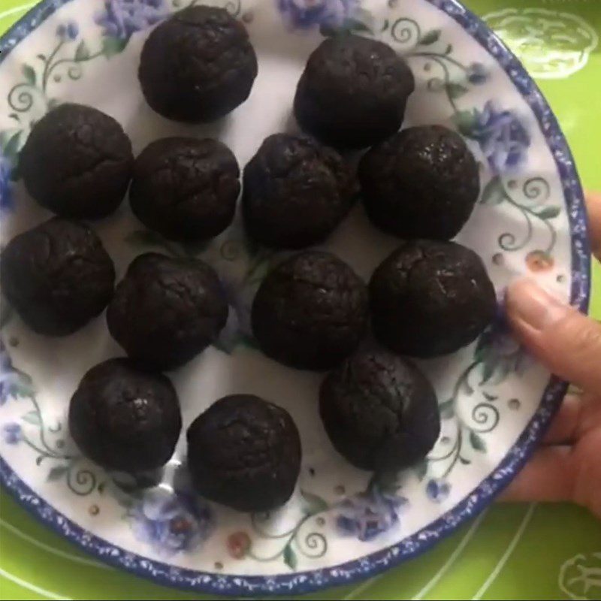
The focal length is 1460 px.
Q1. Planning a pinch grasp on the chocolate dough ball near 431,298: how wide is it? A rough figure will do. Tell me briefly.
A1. 40 millimetres wide.

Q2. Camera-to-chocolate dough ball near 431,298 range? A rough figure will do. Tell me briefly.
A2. Around 473 millimetres.

